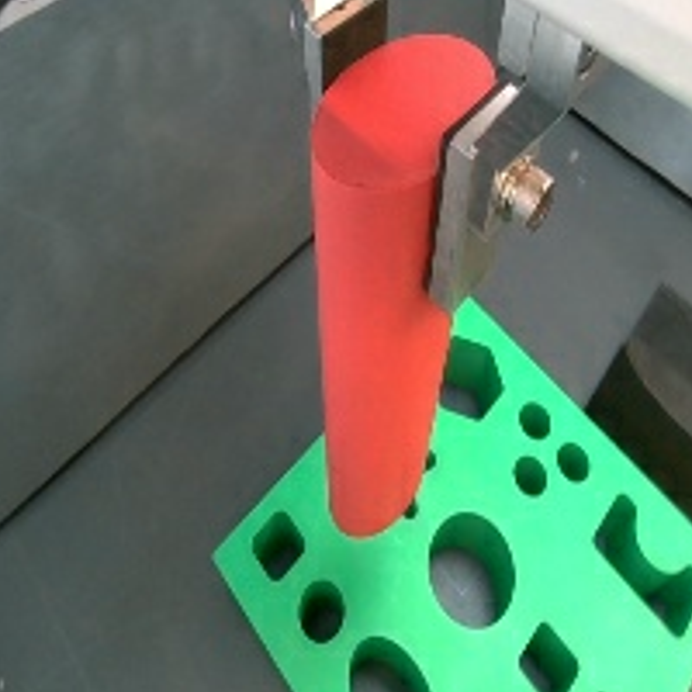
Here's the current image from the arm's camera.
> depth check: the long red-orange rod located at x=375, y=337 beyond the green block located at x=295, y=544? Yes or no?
no
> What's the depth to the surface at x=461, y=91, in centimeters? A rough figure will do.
14 cm or so.
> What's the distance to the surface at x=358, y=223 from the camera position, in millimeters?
Roughly 129 mm from the viewpoint.
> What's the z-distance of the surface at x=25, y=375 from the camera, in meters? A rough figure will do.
It's 0.38 m away.
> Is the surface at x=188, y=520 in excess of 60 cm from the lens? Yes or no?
no
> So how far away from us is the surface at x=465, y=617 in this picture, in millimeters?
363 mm, roughly.
